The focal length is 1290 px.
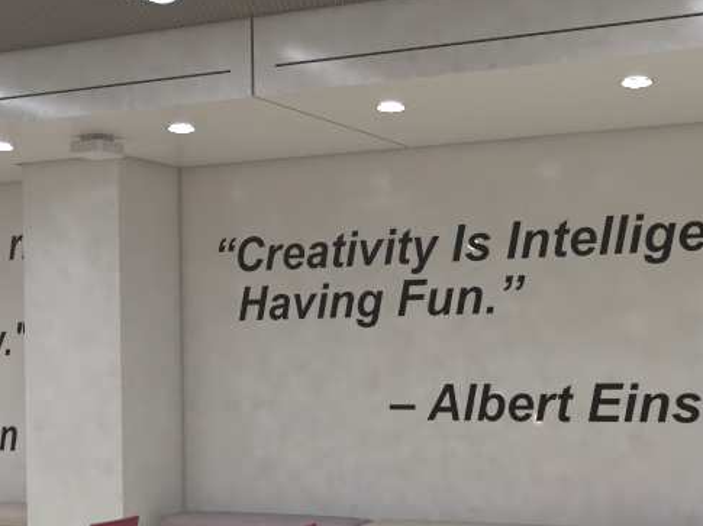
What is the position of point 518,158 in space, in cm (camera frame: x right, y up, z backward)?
(130, 81, -998)

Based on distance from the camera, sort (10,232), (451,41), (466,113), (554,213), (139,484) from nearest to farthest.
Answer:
(451,41)
(466,113)
(554,213)
(139,484)
(10,232)

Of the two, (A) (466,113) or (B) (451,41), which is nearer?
(B) (451,41)

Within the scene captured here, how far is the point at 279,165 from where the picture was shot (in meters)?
11.0

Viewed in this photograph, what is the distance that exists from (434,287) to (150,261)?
8.13 feet

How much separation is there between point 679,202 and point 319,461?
3.64m

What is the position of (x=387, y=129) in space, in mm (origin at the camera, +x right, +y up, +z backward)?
(272, 978, -9548)

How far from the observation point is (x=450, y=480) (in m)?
10.1

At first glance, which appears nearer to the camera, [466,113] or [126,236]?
[466,113]

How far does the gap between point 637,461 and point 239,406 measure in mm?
3497

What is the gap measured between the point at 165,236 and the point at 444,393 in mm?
2849

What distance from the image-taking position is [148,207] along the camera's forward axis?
36.2ft

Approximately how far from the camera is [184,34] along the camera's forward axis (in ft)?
28.1

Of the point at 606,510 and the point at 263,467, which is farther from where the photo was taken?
the point at 263,467

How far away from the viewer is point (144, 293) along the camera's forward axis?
10.9 metres

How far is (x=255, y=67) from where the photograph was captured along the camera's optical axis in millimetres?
8301

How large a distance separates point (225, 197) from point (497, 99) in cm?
350

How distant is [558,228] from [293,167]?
2.41 meters

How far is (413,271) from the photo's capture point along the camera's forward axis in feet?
33.9

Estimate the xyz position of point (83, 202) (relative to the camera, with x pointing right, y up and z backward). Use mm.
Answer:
(-2205, 494, -10845)

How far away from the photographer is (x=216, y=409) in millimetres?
11141

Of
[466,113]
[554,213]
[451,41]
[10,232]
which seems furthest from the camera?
[10,232]

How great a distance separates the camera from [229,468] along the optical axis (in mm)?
11053
